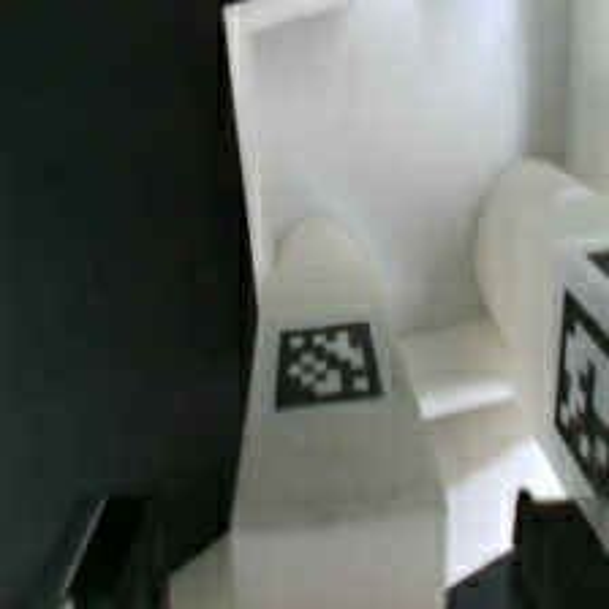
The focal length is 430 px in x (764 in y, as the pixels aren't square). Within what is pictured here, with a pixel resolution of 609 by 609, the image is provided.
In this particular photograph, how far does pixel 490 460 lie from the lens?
0.435 ft

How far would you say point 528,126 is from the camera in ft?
0.444

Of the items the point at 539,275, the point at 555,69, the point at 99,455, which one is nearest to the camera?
the point at 539,275

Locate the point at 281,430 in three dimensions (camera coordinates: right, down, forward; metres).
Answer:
(-0.005, 0.012, 0.072)

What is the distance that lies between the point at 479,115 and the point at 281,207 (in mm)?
64

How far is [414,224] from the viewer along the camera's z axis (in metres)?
0.141

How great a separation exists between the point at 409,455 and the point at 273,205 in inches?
3.25

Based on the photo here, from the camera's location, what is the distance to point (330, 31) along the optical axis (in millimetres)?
129

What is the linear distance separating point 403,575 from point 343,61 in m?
0.094

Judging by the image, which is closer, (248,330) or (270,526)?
(270,526)

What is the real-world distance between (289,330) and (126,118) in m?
0.075

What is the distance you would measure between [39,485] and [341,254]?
0.398 ft

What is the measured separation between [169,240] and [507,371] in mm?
107

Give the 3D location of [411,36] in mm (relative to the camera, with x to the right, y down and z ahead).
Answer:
(31, -45, 129)

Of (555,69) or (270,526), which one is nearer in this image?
(270,526)

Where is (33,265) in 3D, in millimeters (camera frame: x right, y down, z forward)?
(-91, -6, 142)

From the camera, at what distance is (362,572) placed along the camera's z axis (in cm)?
6.1

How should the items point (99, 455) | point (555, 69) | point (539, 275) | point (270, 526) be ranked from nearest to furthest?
point (270, 526) → point (539, 275) → point (555, 69) → point (99, 455)

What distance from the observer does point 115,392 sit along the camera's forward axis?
152mm

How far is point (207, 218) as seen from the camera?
0.459ft

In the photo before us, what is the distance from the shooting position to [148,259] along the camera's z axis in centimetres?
14.2

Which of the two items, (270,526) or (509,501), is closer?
(270,526)

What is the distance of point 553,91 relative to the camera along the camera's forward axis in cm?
13.3
